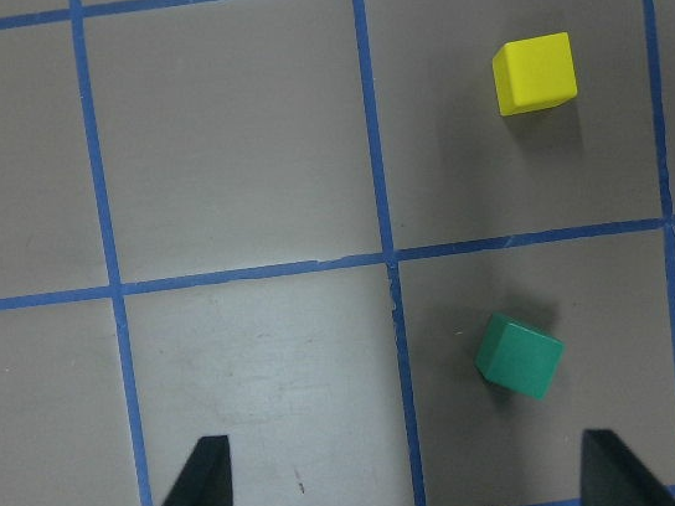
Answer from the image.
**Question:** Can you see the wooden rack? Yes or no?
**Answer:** No.

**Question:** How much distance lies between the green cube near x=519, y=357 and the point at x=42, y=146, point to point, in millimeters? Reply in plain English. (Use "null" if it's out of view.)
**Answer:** The estimated distance from the point at x=42, y=146 to the green cube near x=519, y=357 is 436 mm.

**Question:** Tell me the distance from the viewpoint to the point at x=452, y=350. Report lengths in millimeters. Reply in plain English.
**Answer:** In this image, the depth of the point at x=452, y=350 is roughly 503 mm.

